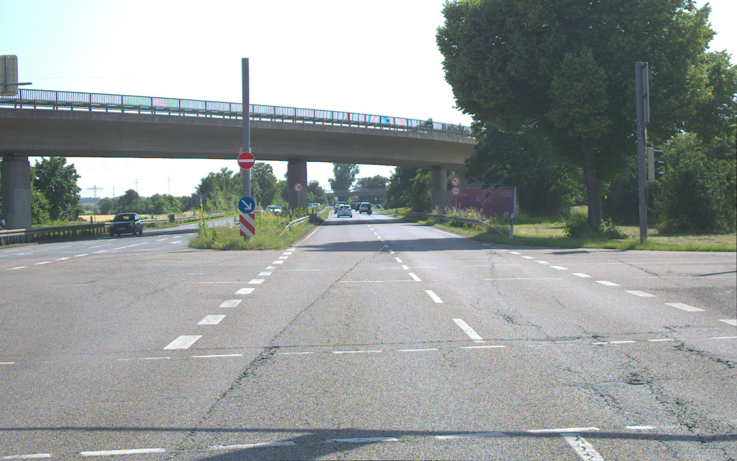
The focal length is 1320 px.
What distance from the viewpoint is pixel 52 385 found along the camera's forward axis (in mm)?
11166

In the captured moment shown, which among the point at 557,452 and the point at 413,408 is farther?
the point at 413,408

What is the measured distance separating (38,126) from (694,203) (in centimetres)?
3555

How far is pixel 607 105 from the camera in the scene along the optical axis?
51771mm

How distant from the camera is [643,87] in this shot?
2023 inches

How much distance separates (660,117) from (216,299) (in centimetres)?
3470

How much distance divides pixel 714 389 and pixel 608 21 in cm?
4471

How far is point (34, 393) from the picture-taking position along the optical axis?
10.7 metres

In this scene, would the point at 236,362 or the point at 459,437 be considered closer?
the point at 459,437

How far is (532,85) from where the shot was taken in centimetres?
5542

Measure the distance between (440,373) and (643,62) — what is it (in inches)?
1667

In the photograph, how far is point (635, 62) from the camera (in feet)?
173

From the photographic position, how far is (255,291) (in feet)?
76.6

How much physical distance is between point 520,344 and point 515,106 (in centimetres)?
4451

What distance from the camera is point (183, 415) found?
955cm

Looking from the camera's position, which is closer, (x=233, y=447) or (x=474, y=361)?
(x=233, y=447)

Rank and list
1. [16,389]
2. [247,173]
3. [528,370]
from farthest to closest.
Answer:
[247,173] > [528,370] > [16,389]

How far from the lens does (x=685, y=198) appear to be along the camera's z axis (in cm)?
6505

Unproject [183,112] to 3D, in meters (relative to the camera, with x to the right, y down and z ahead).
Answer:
(-10.99, -6.78, 79.14)

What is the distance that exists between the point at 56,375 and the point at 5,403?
1739mm

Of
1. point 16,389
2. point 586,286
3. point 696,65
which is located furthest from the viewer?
point 696,65

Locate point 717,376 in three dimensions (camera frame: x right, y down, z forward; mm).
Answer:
(3127, 1326, 11693)

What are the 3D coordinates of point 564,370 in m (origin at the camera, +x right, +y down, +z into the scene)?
(1.84, 1.33, 12.20)
